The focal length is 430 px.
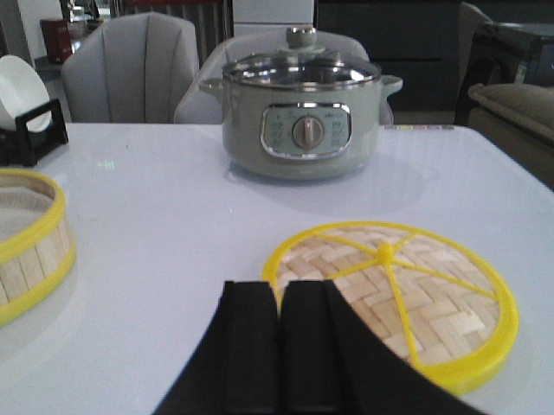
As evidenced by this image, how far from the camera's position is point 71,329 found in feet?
1.185

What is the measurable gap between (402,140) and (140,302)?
583mm

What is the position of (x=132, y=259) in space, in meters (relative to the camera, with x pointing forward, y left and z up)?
(0.453, 0.150, -0.066)

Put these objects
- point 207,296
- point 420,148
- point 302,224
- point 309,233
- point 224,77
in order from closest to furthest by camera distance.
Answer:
point 207,296 < point 309,233 < point 302,224 < point 224,77 < point 420,148

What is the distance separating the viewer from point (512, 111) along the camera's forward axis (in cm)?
139.4

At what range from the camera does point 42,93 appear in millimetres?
726

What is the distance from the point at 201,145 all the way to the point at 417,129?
430 mm

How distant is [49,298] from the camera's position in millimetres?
397

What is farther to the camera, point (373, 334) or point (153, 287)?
point (153, 287)

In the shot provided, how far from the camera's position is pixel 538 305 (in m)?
0.388

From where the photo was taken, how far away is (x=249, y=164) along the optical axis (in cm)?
61.2

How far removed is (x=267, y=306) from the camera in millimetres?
102

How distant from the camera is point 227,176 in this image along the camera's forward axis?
0.650m

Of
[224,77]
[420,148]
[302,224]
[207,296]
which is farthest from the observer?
[420,148]

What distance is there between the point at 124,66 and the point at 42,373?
1.367 m

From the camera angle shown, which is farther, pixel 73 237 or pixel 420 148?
pixel 420 148

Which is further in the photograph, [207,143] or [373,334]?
[207,143]

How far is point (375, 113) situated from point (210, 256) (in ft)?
1.055

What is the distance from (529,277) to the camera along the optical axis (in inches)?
16.80

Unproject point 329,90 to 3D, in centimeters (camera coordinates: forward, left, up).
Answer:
(55.0, -7.1, 13.8)

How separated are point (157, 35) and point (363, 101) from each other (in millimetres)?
1109

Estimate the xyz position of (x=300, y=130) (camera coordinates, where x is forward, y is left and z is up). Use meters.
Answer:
(0.555, -0.035, 0.088)

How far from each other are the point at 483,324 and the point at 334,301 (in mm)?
284
